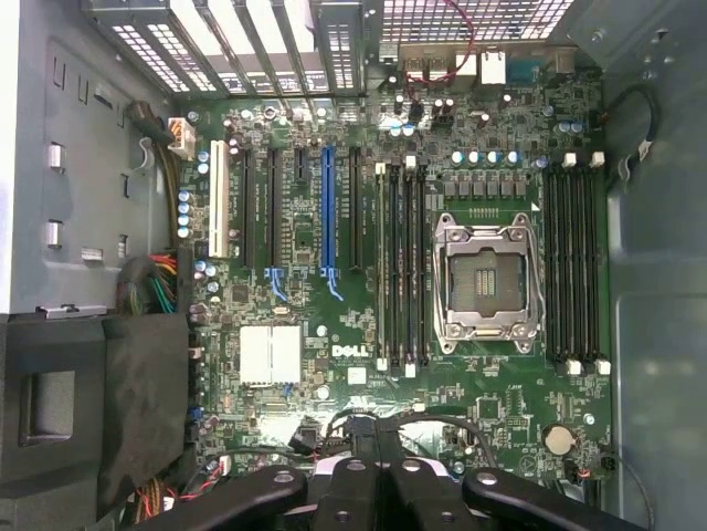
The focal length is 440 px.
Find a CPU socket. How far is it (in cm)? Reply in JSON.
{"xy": [487, 298], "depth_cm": 31.9}
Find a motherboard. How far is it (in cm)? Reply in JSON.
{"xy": [401, 249], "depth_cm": 32.4}
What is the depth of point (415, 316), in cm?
32.1
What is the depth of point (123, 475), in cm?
22.9
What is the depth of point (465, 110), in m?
0.33
